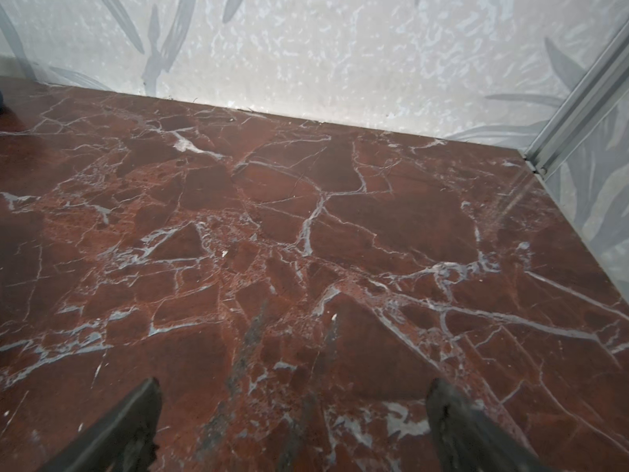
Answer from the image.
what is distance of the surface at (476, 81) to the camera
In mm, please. 381
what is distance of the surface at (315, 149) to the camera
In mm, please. 337
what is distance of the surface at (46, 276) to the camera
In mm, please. 184
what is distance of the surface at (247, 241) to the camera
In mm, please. 231
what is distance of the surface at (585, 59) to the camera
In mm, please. 360
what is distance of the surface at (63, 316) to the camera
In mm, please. 168
